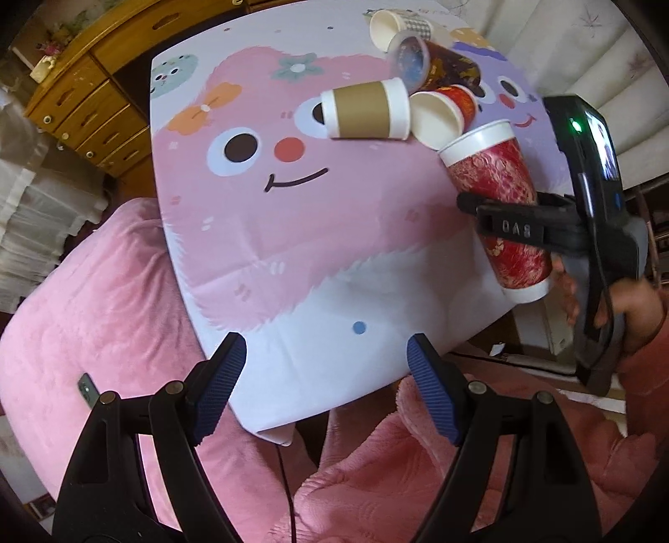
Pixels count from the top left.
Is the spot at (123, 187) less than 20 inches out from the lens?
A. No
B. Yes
A. No

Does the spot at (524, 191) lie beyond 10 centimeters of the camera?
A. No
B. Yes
B. Yes

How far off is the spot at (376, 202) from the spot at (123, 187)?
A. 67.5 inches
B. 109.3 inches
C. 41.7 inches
A. 67.5 inches

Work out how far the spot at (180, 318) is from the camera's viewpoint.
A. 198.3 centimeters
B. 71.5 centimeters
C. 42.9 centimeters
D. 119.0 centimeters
C. 42.9 centimeters

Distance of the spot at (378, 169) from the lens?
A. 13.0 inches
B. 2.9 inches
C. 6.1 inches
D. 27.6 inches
A. 13.0 inches

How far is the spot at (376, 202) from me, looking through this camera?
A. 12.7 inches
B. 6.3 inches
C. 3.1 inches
A. 12.7 inches

